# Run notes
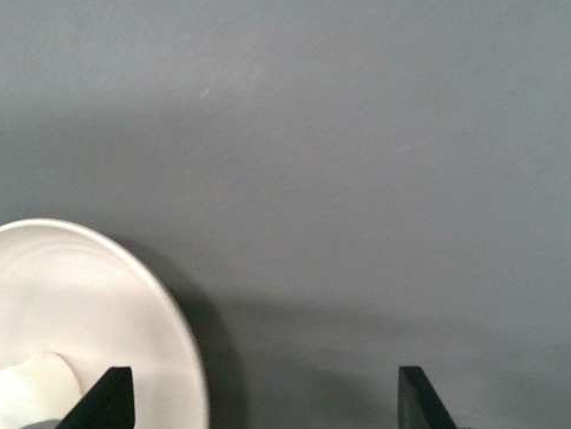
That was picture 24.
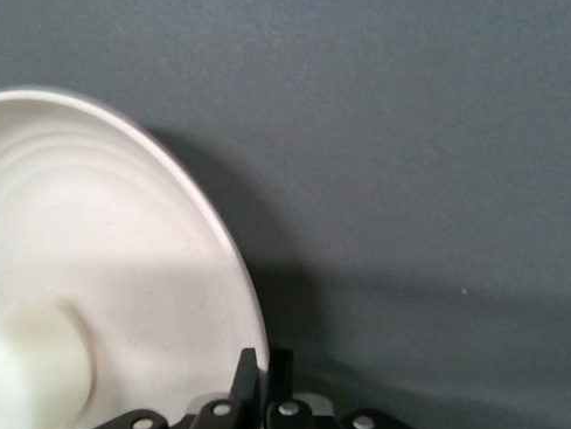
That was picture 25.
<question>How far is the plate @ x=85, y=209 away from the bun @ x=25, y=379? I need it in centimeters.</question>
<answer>7.5</answer>
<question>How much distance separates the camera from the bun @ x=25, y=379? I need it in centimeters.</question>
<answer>18.5</answer>
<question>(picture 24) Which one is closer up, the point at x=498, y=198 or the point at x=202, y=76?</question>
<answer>point at x=498, y=198</answer>
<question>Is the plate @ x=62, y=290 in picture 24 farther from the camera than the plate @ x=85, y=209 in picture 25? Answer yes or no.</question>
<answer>Yes.</answer>
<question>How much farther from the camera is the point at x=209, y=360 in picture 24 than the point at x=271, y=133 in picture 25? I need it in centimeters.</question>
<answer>9.1</answer>
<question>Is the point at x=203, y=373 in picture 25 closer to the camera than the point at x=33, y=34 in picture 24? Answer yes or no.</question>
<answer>Yes.</answer>
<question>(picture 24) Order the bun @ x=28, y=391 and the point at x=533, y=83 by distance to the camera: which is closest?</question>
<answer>point at x=533, y=83</answer>
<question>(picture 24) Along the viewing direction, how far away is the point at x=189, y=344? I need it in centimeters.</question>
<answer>24.8</answer>
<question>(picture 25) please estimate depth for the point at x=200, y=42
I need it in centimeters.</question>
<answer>17.5</answer>
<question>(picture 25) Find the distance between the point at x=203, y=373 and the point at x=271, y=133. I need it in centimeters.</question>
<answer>10.3</answer>
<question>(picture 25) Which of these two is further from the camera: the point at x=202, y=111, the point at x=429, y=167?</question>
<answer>point at x=202, y=111</answer>
